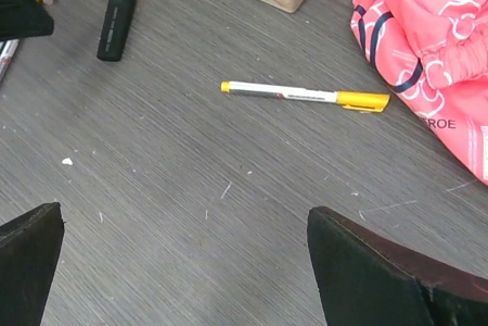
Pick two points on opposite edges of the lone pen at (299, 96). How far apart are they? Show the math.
True size ≈ 14.1 cm
Edges: (220, 90), (387, 103)
Apparent size = √((387 − 220)² + (103 − 90)²) = 168 px
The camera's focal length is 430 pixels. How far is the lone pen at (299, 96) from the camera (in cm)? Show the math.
Depth = focal length × true size ÷ apparent size = 430 × 14.1 ÷ 168 = 36.1 cm
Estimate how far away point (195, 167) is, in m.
0.376
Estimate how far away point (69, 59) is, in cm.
43.4
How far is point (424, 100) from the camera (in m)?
0.318
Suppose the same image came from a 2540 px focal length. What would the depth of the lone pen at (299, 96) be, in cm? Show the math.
Depth = focal length × true size ÷ apparent size = 2540 × 14.1 ÷ 168 = 213.2 cm
